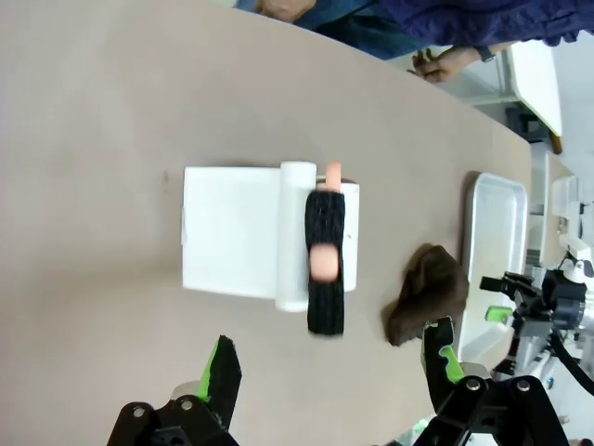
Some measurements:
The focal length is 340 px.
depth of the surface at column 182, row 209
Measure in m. 0.272 metres
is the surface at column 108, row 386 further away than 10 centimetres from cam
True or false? True
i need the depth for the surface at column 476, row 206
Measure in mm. 559 millimetres
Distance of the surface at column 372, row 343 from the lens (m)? 0.428 metres
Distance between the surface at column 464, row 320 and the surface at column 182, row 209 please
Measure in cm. 50.9 centimetres
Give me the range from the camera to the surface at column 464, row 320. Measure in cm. 53.6 centimetres
